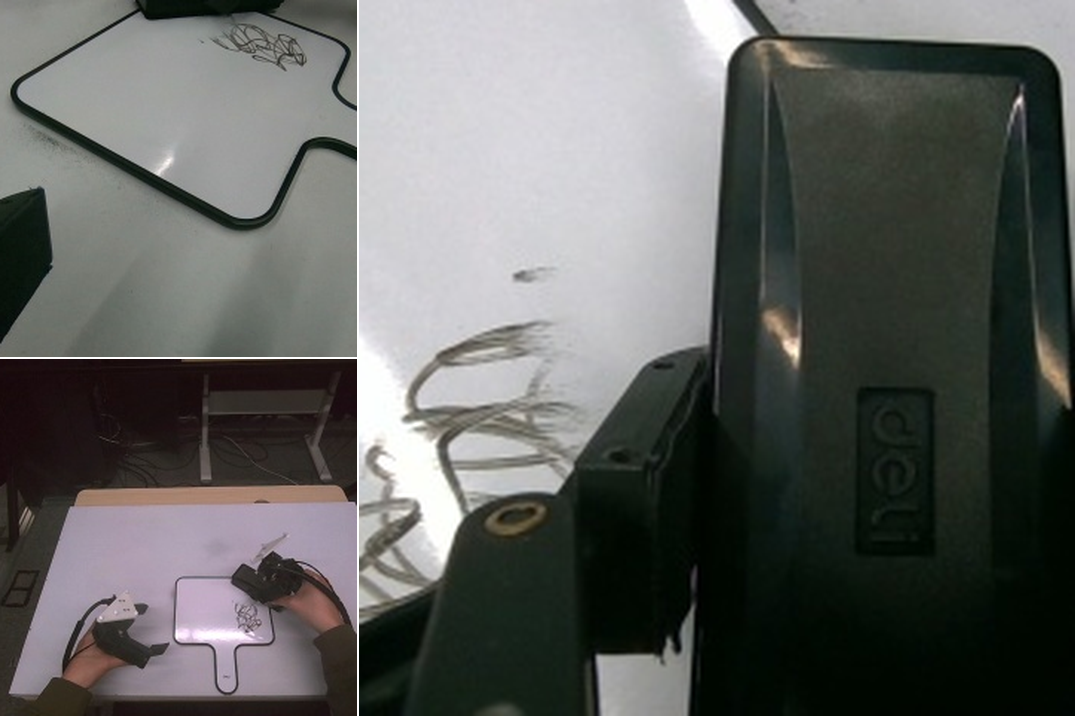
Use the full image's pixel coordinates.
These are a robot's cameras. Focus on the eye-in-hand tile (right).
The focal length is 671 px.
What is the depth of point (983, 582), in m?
0.071
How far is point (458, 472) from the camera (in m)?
0.112
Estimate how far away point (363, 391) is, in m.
0.113
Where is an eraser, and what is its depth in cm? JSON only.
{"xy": [892, 394], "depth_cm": 7.5}
